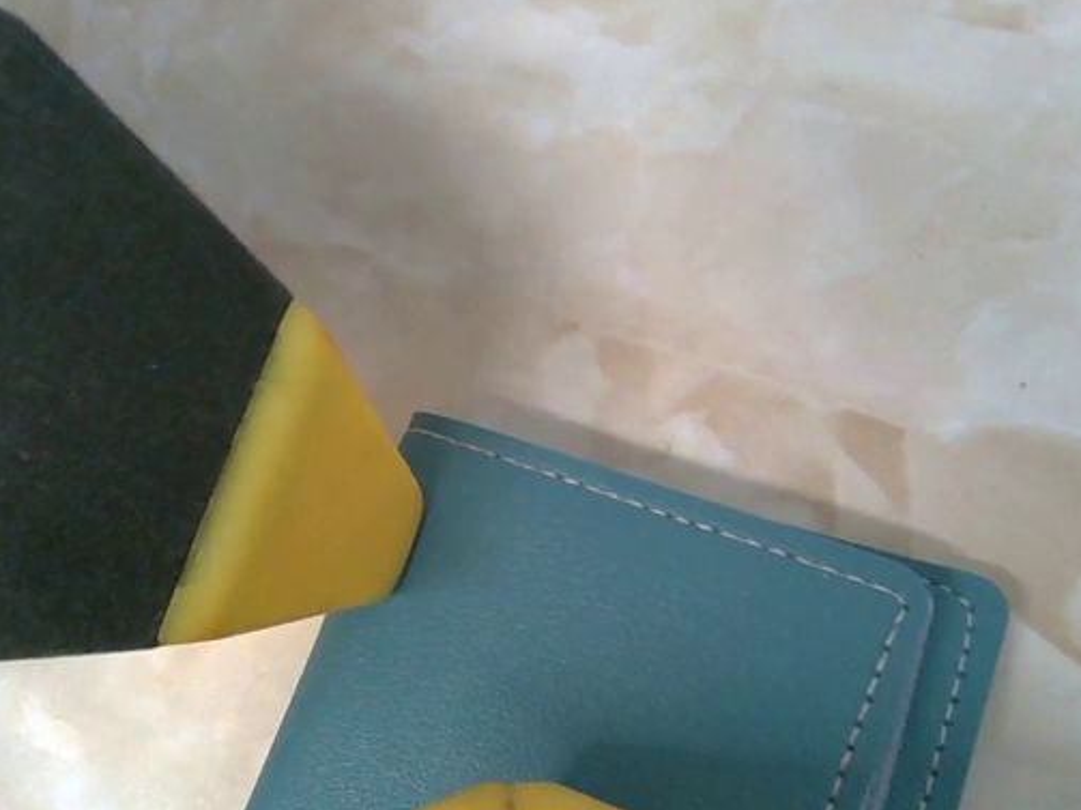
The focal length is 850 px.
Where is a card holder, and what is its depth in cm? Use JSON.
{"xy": [736, 675], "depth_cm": 9.8}
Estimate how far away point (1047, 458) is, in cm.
10.8
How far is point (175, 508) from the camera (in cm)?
7.6
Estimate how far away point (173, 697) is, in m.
0.132
